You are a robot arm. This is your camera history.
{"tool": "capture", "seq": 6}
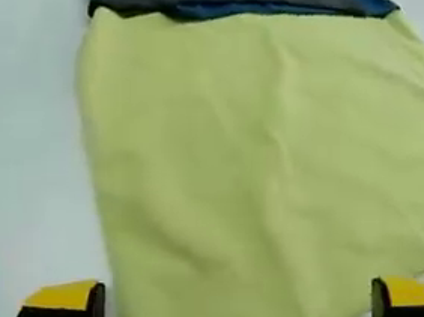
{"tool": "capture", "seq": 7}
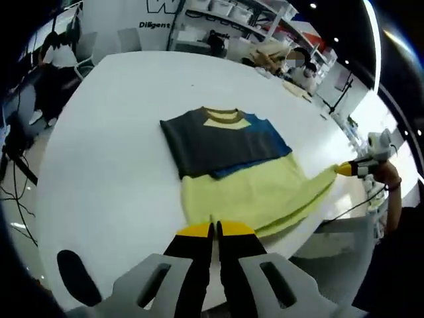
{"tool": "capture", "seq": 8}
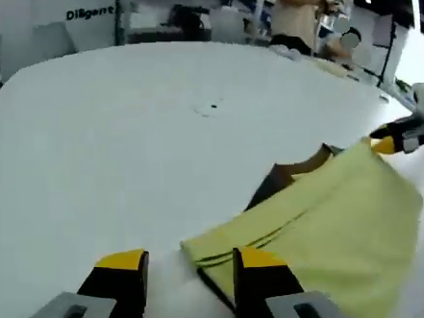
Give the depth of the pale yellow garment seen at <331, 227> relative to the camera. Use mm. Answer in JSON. {"estimate_mm": 167}
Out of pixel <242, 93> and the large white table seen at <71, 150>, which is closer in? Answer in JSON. {"estimate": "large white table seen at <71, 150>"}
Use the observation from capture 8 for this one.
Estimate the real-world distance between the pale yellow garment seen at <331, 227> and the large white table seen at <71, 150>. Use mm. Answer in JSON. {"estimate_mm": 294}
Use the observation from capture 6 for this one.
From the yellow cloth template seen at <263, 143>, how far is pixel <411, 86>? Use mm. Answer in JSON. {"estimate_mm": 171}
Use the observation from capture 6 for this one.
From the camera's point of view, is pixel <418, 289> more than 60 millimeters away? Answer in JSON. {"estimate": true}
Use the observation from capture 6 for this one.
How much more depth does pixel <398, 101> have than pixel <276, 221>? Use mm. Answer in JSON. {"estimate_mm": 72}
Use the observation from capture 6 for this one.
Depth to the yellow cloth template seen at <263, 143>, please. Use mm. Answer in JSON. {"estimate_mm": 178}
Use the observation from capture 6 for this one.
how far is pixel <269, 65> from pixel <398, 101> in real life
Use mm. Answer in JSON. {"estimate_mm": 114}
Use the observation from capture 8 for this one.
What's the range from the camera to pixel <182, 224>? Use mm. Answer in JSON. {"estimate_mm": 160}
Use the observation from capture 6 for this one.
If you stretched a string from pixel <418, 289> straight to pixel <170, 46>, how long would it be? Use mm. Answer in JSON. {"estimate_mm": 201}
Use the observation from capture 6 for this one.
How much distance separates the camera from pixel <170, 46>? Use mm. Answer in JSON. {"estimate_mm": 209}
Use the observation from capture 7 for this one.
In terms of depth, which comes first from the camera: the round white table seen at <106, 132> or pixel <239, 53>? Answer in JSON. {"estimate": "round white table seen at <106, 132>"}
